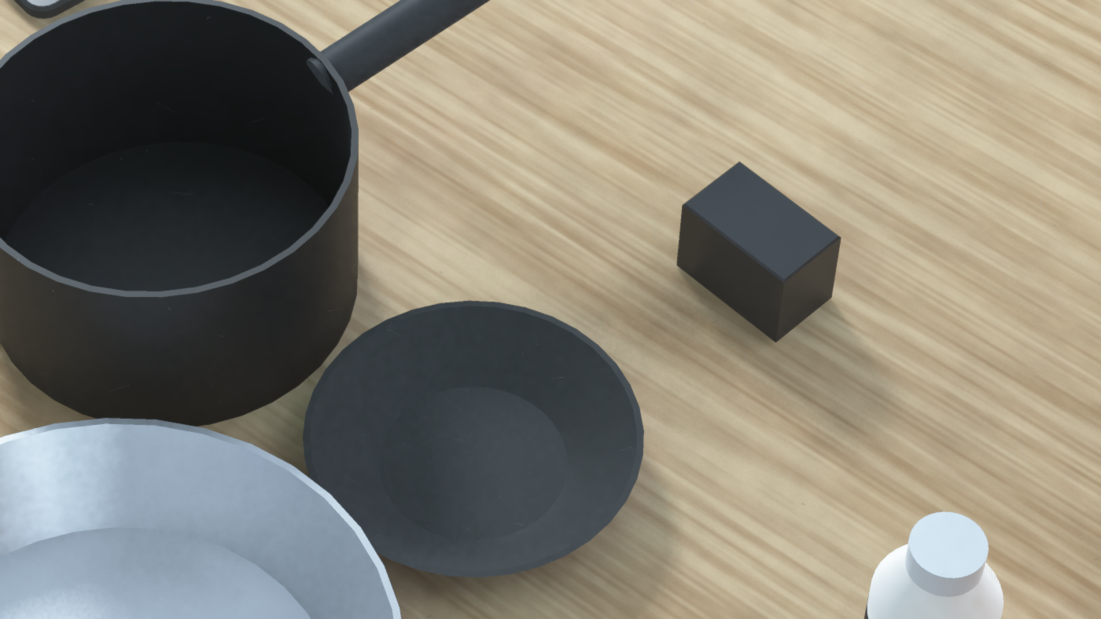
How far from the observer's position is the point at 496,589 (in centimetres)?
127.8

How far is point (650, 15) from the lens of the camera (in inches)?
58.42

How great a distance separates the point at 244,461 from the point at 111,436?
5.7cm

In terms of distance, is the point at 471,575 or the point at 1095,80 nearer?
the point at 471,575

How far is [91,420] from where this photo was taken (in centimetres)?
127.0

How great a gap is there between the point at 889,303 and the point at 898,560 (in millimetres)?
225

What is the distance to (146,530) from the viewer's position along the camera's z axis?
1286 millimetres

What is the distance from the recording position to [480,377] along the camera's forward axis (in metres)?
1.338

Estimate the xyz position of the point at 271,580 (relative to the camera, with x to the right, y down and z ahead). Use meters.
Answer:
(-0.116, 0.113, 1.273)

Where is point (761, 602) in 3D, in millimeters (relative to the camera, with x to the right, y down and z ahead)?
(88, 122, 1277)

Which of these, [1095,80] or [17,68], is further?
[1095,80]

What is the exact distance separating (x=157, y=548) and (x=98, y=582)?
29mm

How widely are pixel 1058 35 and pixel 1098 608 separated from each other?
328 mm

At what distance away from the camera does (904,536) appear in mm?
1300

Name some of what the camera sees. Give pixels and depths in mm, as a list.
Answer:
- plate (475, 437): 1320 mm

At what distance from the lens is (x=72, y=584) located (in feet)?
4.164

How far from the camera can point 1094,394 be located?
1349 millimetres
